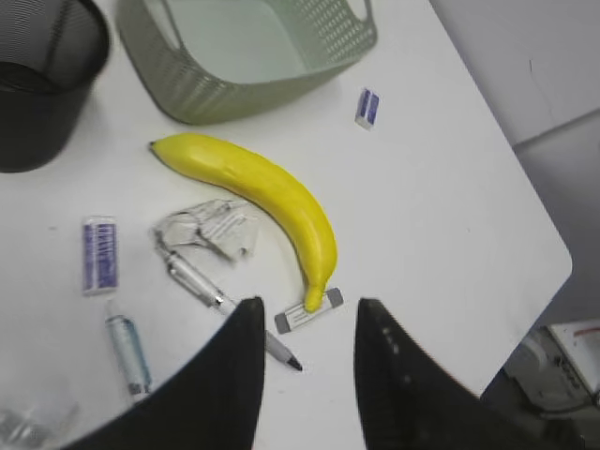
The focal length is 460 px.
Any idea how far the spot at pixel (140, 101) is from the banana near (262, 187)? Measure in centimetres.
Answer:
11.7
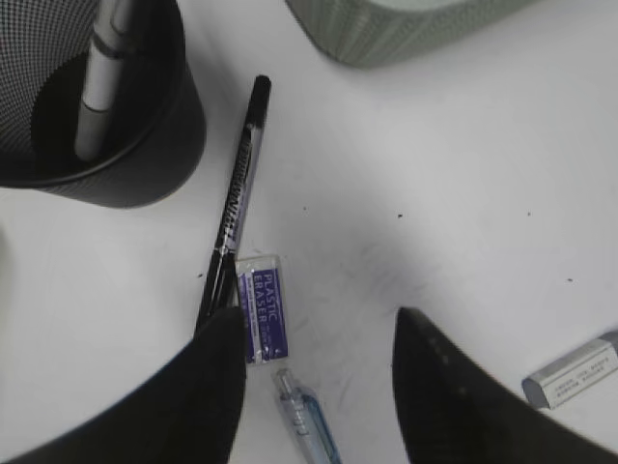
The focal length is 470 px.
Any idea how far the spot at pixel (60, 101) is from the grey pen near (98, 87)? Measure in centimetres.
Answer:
5.5
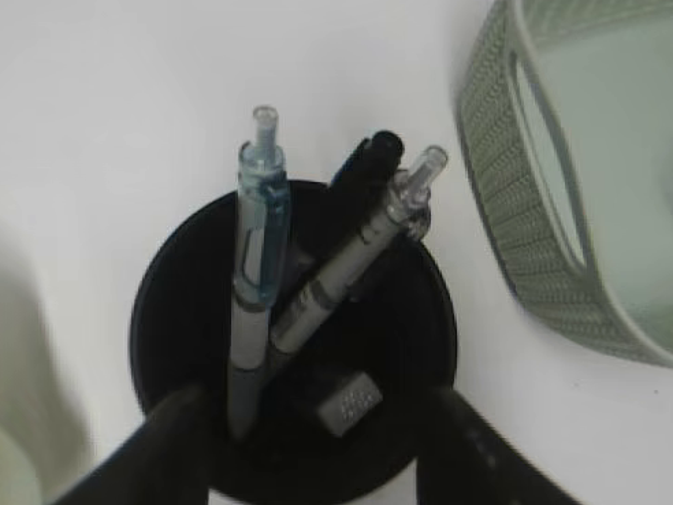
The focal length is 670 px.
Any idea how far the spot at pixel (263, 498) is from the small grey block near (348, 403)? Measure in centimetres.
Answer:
3.3
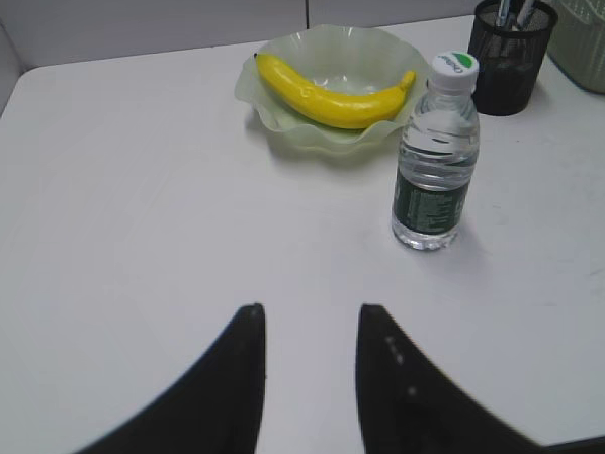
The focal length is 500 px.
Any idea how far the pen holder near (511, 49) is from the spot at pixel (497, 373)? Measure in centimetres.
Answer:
32.5
